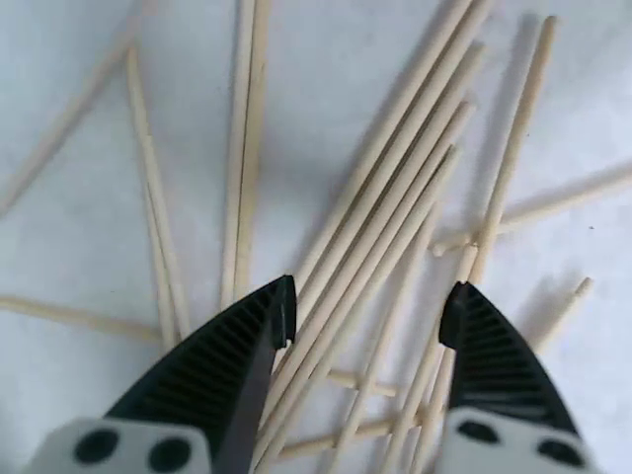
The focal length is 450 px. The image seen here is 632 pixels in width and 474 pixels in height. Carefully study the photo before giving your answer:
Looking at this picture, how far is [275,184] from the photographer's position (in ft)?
0.596

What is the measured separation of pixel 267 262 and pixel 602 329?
0.446 ft

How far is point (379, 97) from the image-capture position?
6.53 inches

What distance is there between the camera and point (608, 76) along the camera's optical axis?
0.152 metres

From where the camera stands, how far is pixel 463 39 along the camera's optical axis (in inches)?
6.08

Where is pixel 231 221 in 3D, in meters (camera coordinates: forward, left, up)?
(0.189, 0.033, 0.004)

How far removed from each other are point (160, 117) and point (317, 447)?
16.3 centimetres

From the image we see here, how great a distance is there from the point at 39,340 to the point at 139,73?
0.141 metres

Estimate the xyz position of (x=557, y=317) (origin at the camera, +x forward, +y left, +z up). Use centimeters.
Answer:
(17.7, -9.7, -3.4)

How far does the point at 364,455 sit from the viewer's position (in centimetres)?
21.0

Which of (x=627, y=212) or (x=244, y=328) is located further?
(x=627, y=212)

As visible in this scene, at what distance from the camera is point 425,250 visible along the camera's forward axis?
176 millimetres

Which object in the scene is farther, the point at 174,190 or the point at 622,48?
the point at 174,190

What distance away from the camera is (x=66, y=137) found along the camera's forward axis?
191mm

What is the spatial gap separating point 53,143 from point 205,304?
9.5cm

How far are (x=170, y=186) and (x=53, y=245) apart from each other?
66 millimetres

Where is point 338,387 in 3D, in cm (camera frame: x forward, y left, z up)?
(20.1, -1.3, -7.0)

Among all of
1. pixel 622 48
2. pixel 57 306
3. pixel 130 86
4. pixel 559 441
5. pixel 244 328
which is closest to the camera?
pixel 559 441

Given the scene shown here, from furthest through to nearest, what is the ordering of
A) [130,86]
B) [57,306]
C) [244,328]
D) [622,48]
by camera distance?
[57,306]
[130,86]
[622,48]
[244,328]

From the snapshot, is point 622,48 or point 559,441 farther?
point 622,48

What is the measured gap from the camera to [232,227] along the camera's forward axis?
0.622ft

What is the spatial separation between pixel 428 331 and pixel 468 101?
0.092m

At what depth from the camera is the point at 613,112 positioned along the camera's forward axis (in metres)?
0.155
